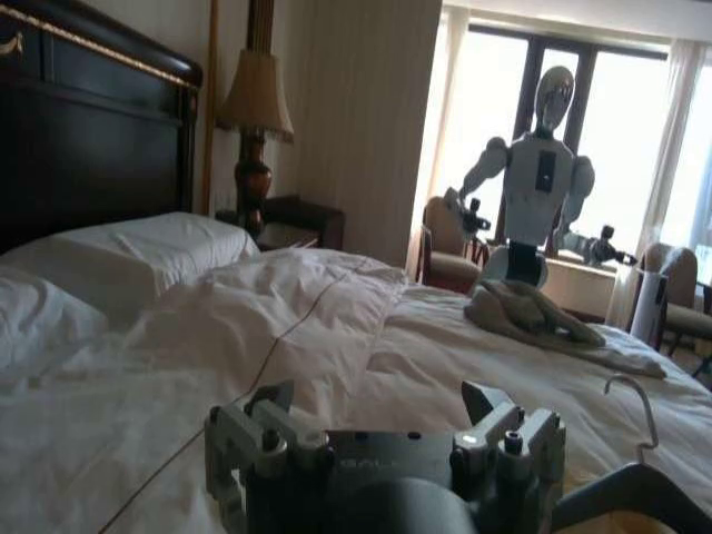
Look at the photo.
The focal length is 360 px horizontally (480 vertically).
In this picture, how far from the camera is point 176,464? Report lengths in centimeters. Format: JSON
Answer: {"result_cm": 43.8}
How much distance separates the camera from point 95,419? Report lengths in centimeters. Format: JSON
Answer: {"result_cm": 49.8}
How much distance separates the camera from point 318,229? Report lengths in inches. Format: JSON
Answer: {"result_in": 101.6}
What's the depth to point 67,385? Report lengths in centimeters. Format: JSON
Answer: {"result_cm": 55.4}
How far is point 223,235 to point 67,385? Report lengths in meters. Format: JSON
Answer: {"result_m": 0.889}
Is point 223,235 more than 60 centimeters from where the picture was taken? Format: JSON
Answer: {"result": true}
